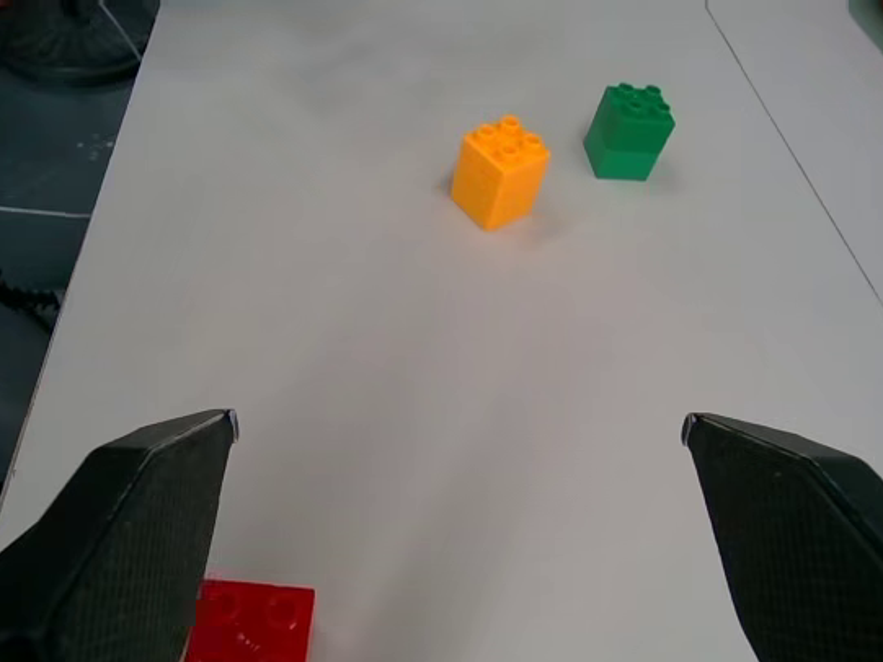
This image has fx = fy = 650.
- is the small orange-yellow studded plastic brick thinner than 8 centimeters across
True or false?
- True.
